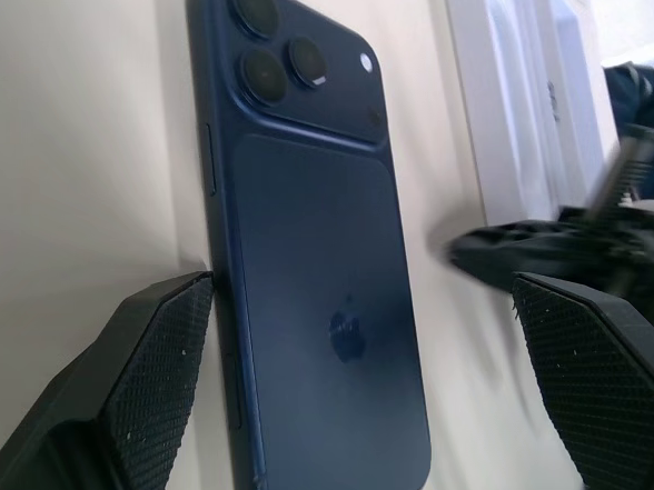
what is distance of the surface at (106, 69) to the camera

Around 9.4 centimetres.

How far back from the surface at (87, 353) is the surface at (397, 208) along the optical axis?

By about 9.1 centimetres.

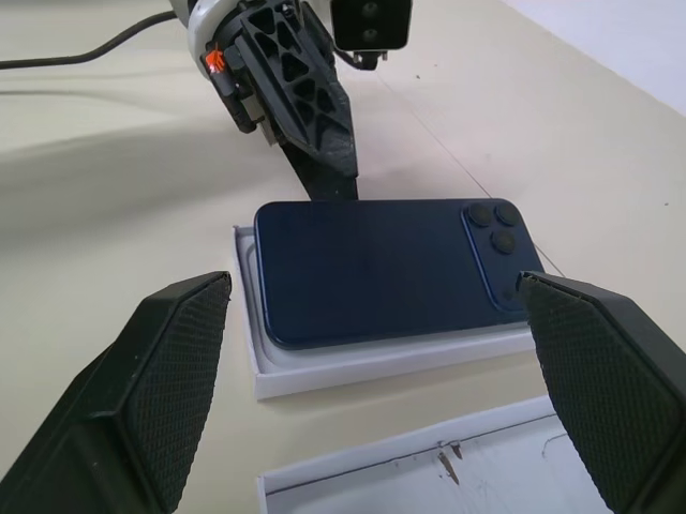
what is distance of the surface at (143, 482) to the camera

Around 6.1 centimetres.

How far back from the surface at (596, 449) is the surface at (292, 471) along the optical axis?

By about 9.8 centimetres.

